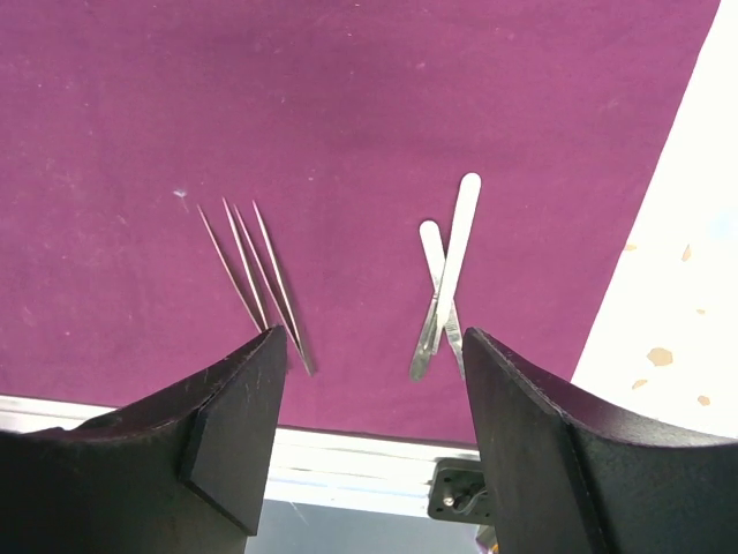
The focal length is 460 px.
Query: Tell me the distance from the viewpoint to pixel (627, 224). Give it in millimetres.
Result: 265 millimetres.
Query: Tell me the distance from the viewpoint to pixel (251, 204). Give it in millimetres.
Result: 271 millimetres.
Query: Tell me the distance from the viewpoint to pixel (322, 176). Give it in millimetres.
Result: 260 millimetres.
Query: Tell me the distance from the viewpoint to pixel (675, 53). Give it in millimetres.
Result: 221 millimetres.
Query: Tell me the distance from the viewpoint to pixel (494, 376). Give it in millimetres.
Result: 110 millimetres.
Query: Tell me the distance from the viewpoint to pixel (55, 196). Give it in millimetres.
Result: 276 millimetres.
